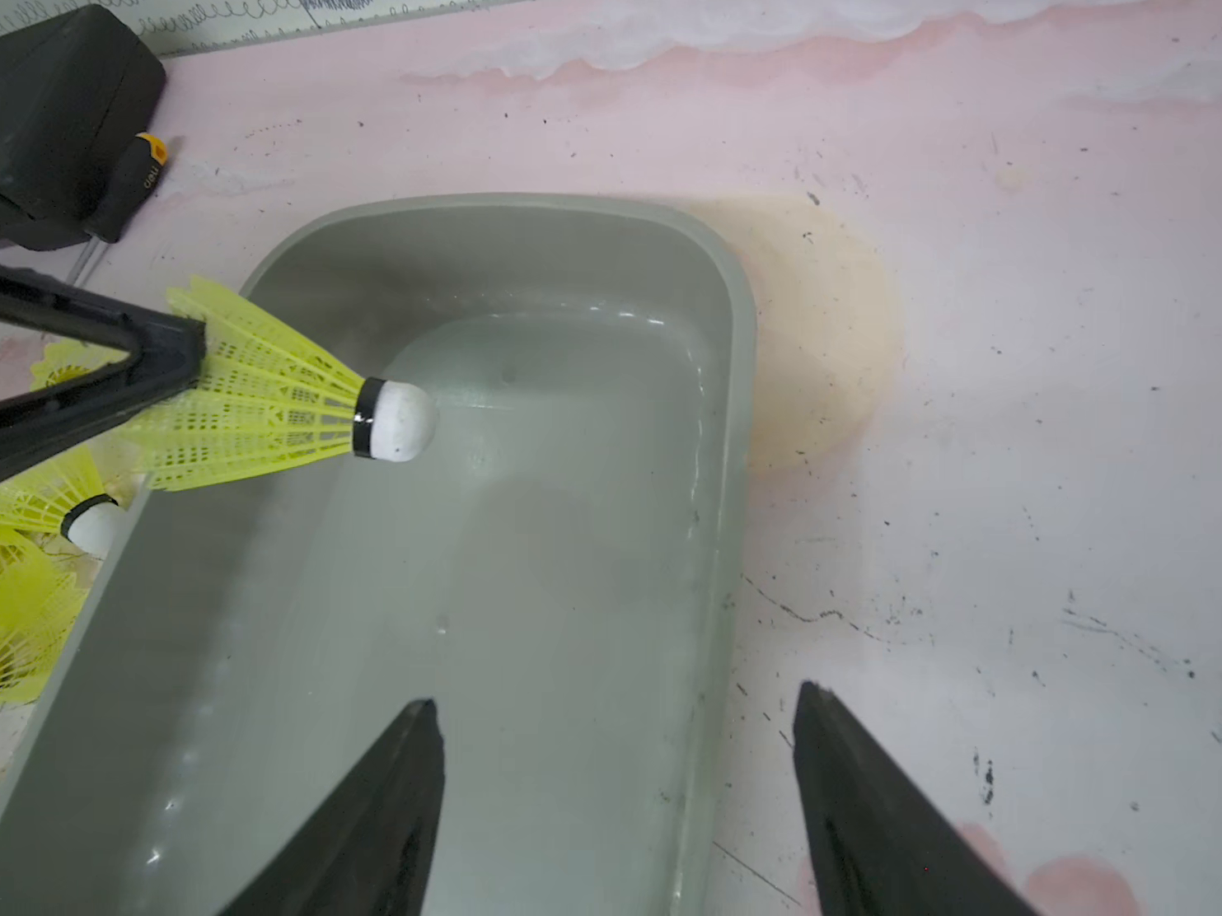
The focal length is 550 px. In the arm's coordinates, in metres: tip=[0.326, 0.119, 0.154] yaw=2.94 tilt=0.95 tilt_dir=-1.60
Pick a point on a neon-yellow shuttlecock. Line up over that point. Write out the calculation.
Neon-yellow shuttlecock: at (2, 622)
Where the gripper would land: (694, 716)
Gap right in the picture ≈ -0.360 m
Gap up in the picture ≈ 0.035 m
Picture right, in the arm's axes = (cos(yaw), sin(yaw)) = (cos(2.94), sin(2.94)) = (-0.980, 0.200)
Picture up, in the arm's axes = (-sin(yaw), cos(yaw)) = (-0.200, -0.980)
Move = gap right * picture right + gap up * picture up = -0.360 * (-0.980, 0.200) + 0.035 * (-0.200, -0.980) = (0.346, -0.106) m
New position = tip + move = (0.326, 0.119) + (0.346, -0.106) = (0.672, 0.013) m
Length of the move = sqrt(0.346^2 + (-0.106)^2) = 0.362 m
Lined up to begin with (within 0.02 m)? 0.362 >= 0.02, so no
